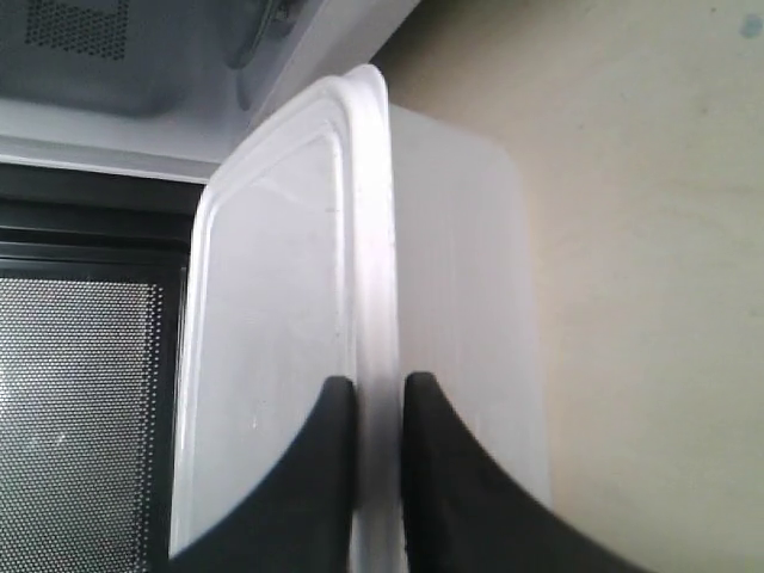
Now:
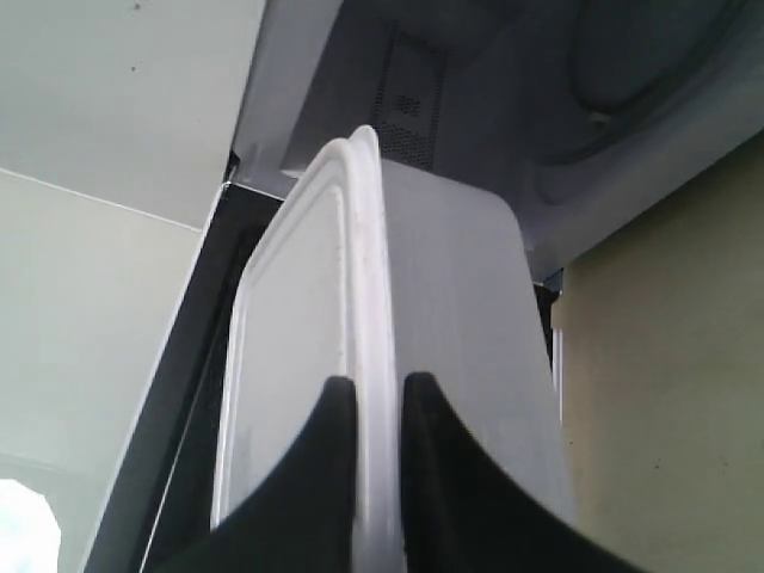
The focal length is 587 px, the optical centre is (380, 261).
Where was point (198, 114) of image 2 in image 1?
out of view
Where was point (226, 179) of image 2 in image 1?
out of view
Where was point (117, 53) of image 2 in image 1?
out of view
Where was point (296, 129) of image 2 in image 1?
out of view
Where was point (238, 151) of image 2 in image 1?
out of view
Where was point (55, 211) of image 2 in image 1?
out of view
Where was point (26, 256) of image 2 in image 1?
out of view
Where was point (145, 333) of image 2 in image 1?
out of view
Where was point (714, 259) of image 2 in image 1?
hidden
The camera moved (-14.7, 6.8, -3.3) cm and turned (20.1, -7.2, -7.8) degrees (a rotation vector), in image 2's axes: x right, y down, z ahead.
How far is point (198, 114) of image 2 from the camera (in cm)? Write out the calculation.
Match in image 1: out of view, so can't triangulate
Depth by eye ≈ 78.7 cm
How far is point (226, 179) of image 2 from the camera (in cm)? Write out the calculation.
Match in image 1: out of view, so can't triangulate
Depth by eye ≈ 36.8 cm
